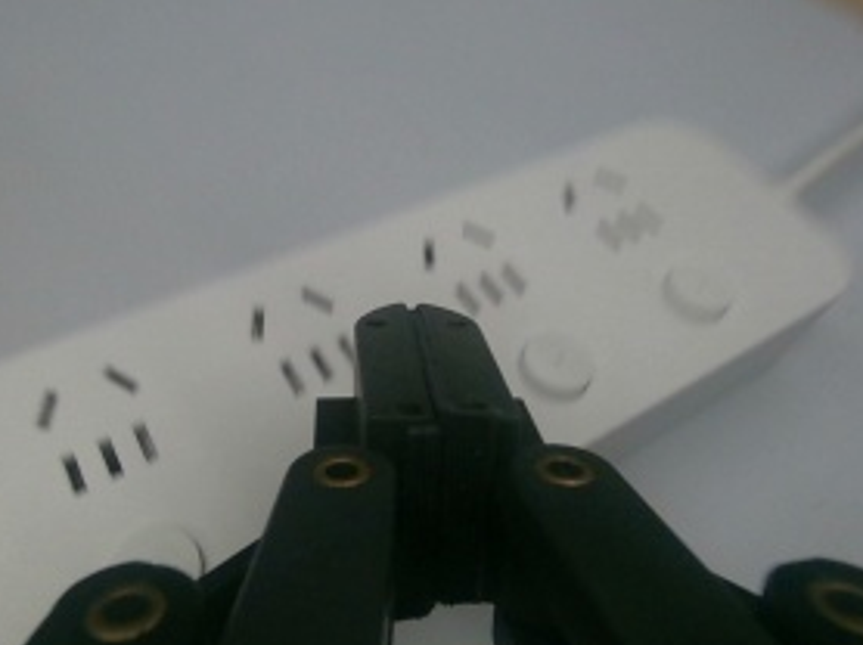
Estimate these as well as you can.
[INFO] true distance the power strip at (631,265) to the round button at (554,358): 3 cm
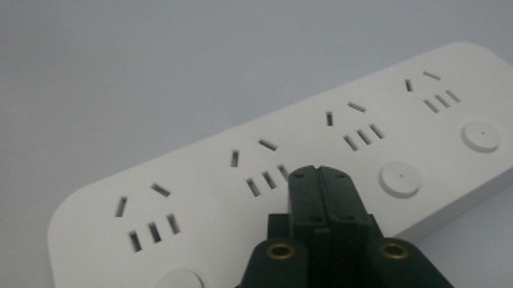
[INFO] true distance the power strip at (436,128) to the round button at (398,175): 3 cm
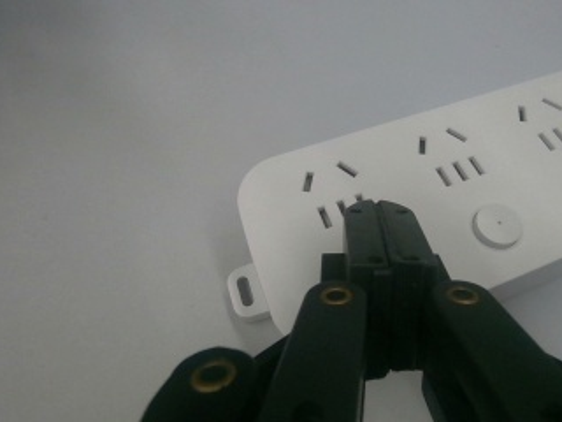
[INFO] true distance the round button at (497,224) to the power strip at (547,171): 3 cm
